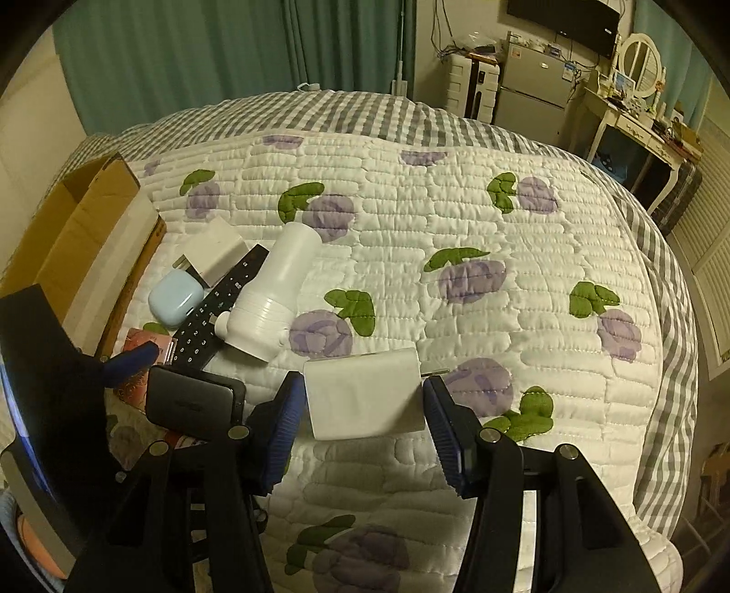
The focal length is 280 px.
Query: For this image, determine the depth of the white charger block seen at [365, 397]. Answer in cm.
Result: 11.9 cm.
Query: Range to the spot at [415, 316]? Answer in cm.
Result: 19.3 cm.
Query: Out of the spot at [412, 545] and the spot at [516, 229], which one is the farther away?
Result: The spot at [516, 229].
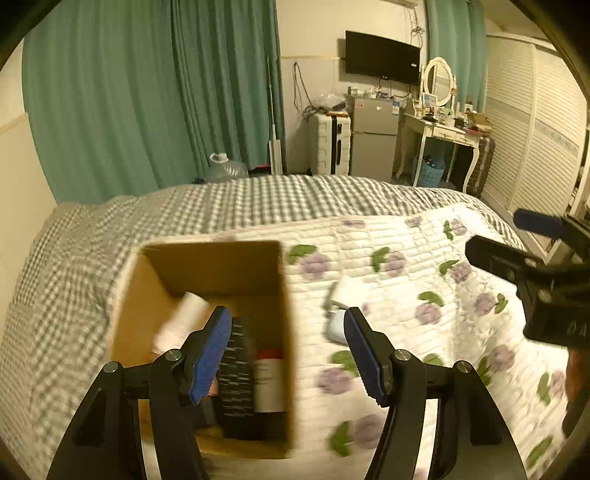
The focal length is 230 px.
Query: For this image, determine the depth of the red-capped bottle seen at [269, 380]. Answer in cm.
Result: 22.4 cm.
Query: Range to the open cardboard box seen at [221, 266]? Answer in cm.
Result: 27.8 cm.
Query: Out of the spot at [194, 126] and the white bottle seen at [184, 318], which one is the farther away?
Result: The spot at [194, 126].
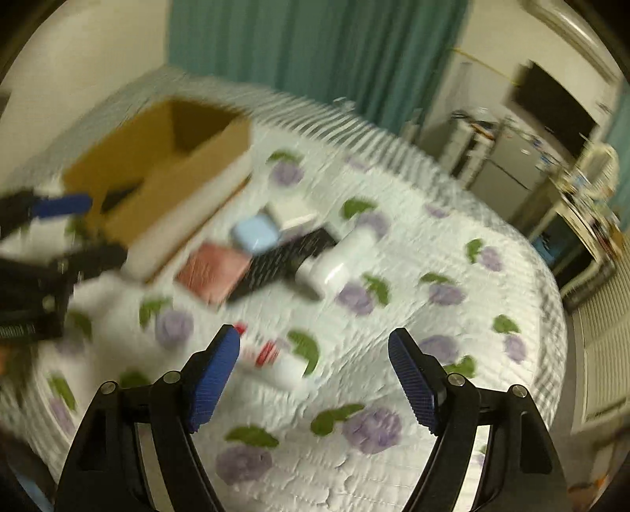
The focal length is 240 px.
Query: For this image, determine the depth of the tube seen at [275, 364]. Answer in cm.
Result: 19.4 cm.
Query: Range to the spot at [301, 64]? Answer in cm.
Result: 132.6 cm.
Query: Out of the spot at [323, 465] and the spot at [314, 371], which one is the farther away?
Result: The spot at [314, 371].
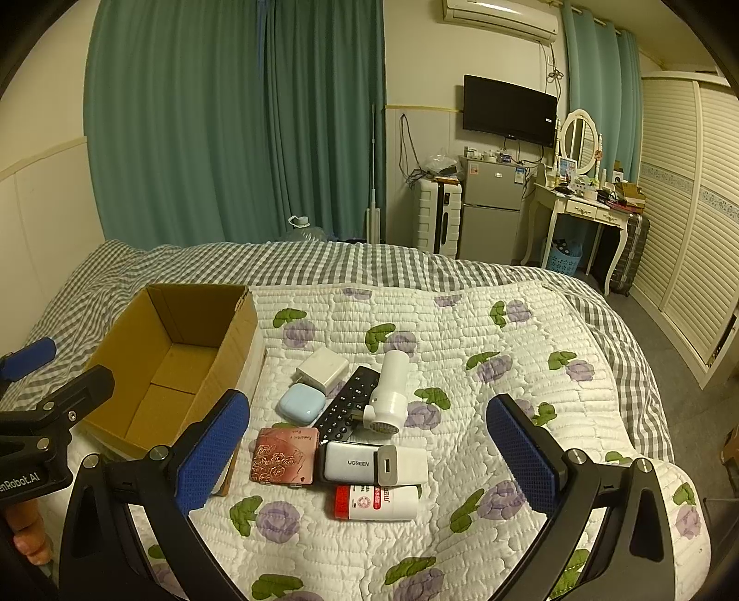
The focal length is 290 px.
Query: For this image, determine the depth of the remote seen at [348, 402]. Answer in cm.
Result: 32.0 cm.
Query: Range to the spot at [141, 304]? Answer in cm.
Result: 31.0 cm.
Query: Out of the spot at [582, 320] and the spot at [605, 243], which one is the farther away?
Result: The spot at [605, 243].
